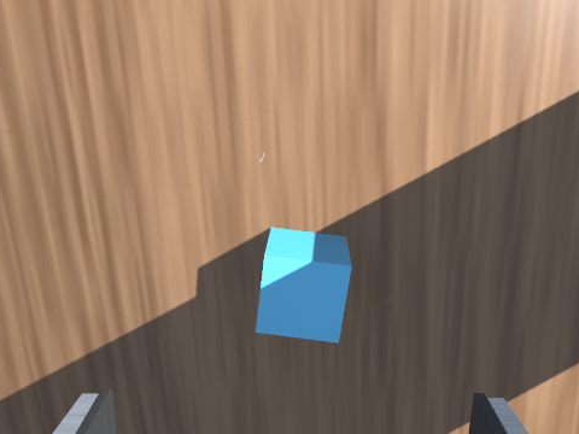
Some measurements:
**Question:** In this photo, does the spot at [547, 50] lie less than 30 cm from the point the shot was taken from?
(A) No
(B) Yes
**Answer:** B

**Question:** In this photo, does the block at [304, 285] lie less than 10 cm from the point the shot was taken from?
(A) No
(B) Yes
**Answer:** A

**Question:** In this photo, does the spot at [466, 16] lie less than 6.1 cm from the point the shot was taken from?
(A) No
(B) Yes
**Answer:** A

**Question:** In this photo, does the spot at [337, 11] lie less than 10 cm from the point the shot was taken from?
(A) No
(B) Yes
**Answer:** A

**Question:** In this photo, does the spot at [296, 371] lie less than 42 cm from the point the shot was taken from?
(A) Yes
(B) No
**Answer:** A

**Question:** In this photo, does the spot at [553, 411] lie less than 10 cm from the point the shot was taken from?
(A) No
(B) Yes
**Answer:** A

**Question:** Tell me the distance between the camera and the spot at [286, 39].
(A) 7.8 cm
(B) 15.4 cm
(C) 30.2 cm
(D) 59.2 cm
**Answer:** B

